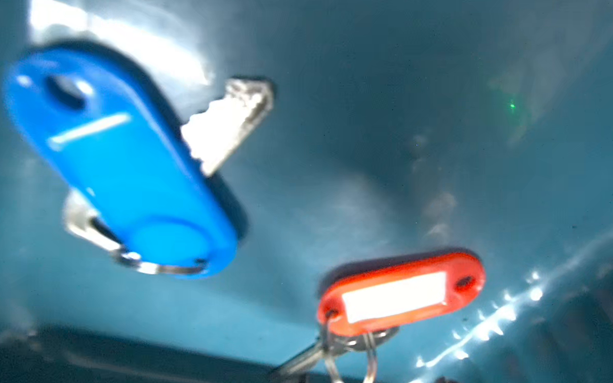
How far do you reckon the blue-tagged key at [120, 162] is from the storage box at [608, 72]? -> 9.4cm
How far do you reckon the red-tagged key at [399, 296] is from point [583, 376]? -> 5.7cm
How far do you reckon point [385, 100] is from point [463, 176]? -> 2.6cm
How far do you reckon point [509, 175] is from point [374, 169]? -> 3.3cm
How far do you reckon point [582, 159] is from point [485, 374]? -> 7.7cm
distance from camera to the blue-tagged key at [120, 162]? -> 6.8cm
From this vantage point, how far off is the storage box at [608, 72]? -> 6.0cm
